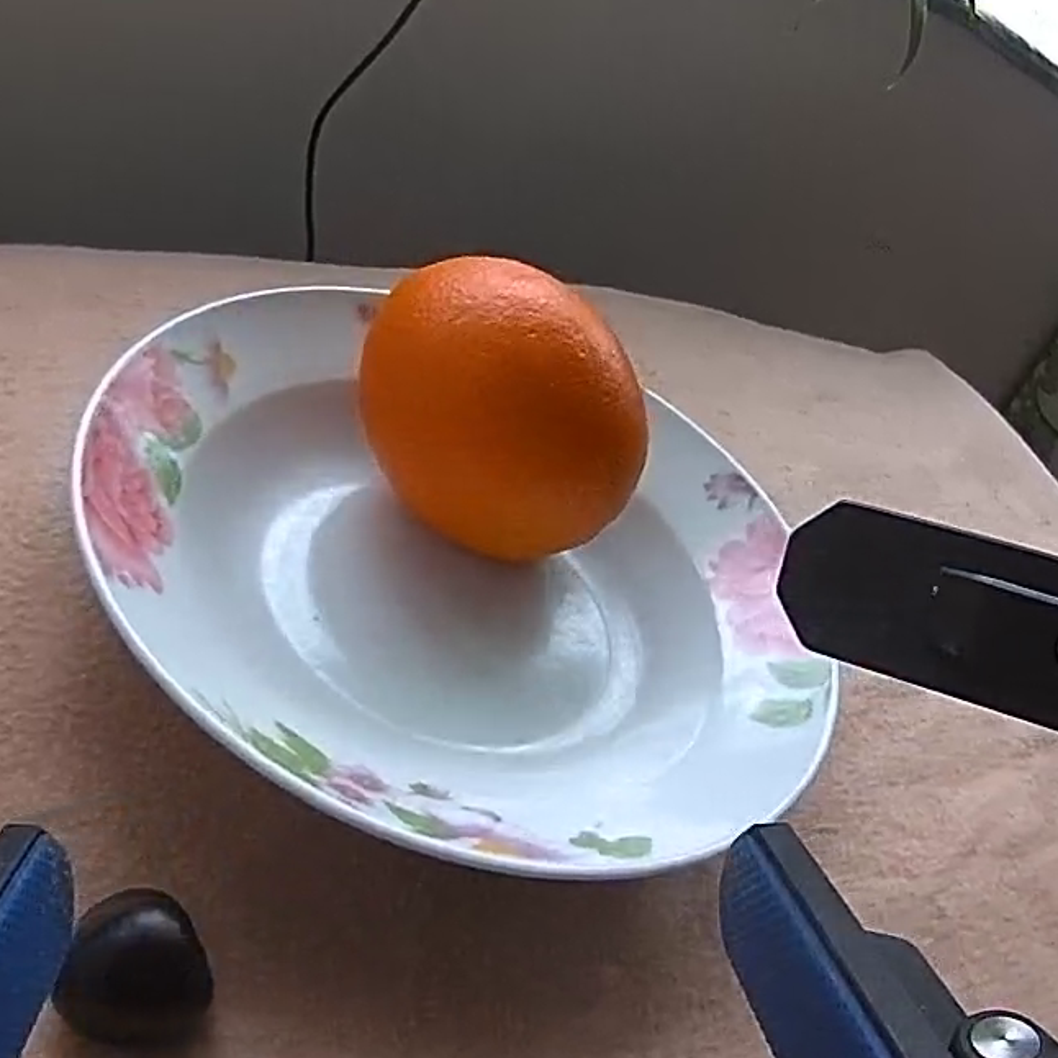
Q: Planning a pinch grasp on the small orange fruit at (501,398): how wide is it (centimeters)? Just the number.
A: 6.3
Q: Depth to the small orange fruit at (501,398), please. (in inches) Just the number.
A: 8.3
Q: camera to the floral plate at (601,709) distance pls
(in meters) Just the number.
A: 0.225
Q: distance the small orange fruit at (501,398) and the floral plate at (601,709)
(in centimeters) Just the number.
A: 7.4
